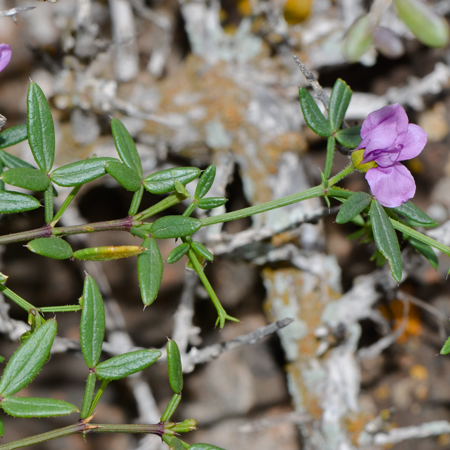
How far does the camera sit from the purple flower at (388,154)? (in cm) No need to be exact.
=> 7
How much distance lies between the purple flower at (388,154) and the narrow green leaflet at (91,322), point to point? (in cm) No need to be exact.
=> 4
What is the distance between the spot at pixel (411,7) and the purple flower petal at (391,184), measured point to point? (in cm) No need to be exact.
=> 3
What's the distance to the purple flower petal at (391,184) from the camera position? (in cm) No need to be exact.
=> 7
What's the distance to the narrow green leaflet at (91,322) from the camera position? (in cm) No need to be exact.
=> 8
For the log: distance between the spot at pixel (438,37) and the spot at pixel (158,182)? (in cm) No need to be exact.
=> 5
